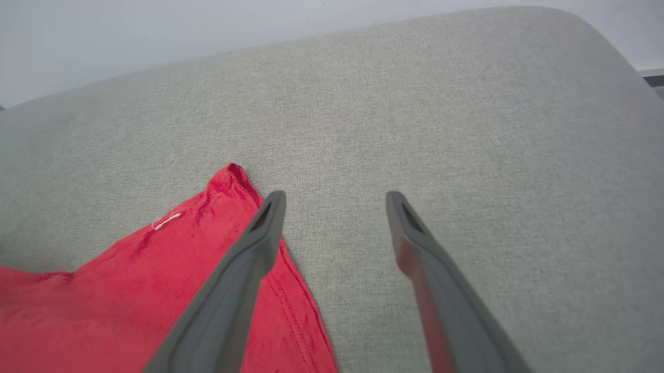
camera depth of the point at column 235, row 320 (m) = 0.061
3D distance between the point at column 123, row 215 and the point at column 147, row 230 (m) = 0.045
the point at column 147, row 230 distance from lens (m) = 0.214
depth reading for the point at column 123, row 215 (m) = 0.235
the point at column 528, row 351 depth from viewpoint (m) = 0.141
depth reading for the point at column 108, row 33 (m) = 0.484
